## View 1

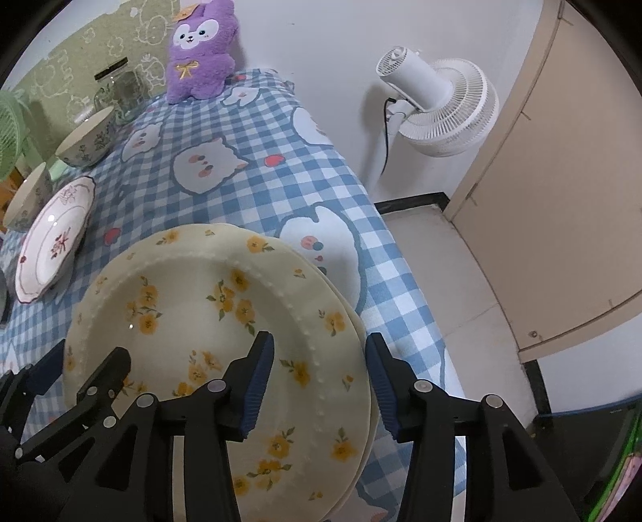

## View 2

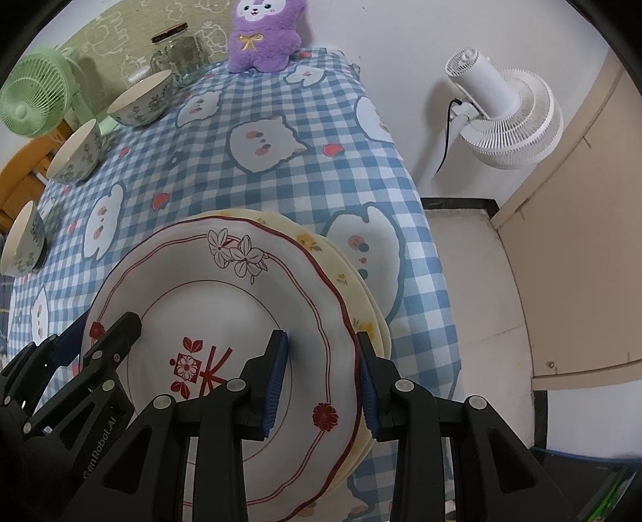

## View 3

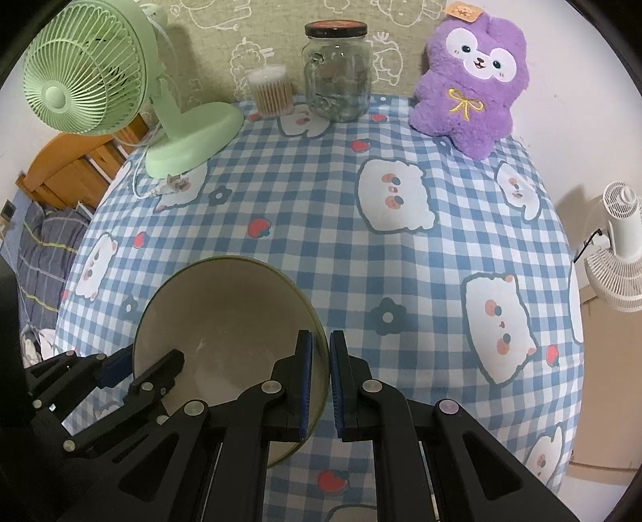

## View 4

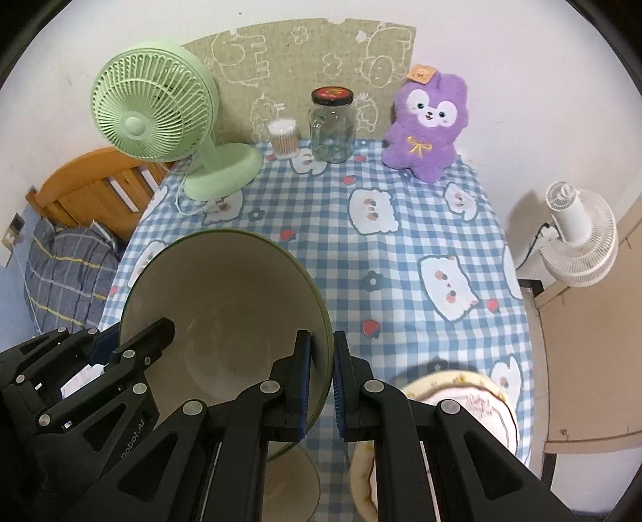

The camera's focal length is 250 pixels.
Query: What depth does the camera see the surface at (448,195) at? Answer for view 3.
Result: 23.0 centimeters.
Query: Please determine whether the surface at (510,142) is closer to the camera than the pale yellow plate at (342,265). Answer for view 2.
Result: No.
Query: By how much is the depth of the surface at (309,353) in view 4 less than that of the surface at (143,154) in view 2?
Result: 15.3 centimeters.
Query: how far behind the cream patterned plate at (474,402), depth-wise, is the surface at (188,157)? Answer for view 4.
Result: 30.1 centimeters.
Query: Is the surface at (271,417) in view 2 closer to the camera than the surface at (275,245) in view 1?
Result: Yes.
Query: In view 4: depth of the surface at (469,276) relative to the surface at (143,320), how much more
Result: 20.0 centimeters.
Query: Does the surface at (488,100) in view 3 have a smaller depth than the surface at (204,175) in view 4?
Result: Yes.
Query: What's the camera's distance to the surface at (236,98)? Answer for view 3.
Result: 33.5 centimeters.
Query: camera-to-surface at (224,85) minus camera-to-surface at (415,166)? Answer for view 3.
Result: 6.1 centimeters.
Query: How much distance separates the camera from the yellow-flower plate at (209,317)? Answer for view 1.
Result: 14.2 centimeters.
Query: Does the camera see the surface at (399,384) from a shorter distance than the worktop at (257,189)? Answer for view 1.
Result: Yes.
